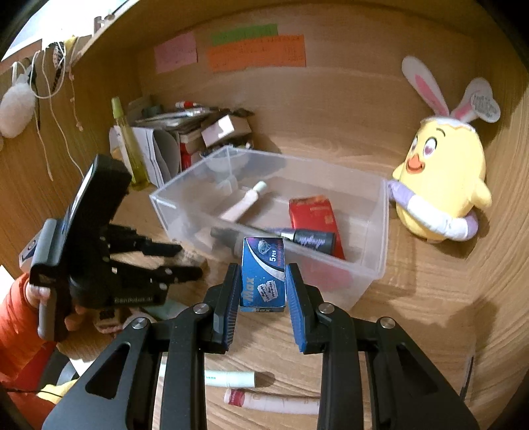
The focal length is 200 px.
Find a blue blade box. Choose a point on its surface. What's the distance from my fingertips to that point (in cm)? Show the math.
Where the fingertips would meet: pixel (262, 276), depth ~ 12.9 cm
Blue blade box: pixel (264, 275), depth ~ 12.0 cm
Ahead = object depth - fingertip depth = 12.0 - 12.9 = -0.9 cm
Right of the fingertips ~ 0.1 cm
Down from the fingertips ~ -0.4 cm
Total distance = sqrt(ahead**2 + right**2 + down**2) = sqrt((-0.9)**2 + 0.1**2 + (-0.4)**2) = 1.0 cm
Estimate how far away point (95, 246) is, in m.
0.113
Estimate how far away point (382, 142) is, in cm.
29.8
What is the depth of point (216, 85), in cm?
36.2
